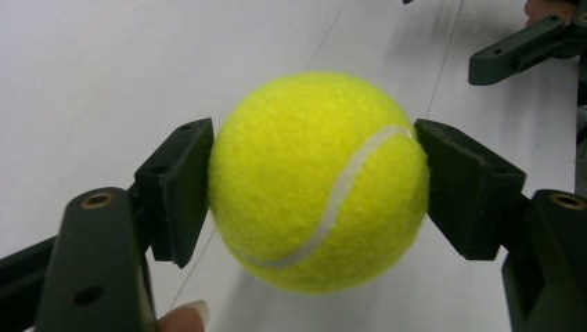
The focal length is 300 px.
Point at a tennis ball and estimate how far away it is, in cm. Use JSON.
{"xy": [319, 172], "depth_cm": 7.4}
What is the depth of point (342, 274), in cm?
8.2
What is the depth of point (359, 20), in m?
0.251
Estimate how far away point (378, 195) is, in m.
0.076
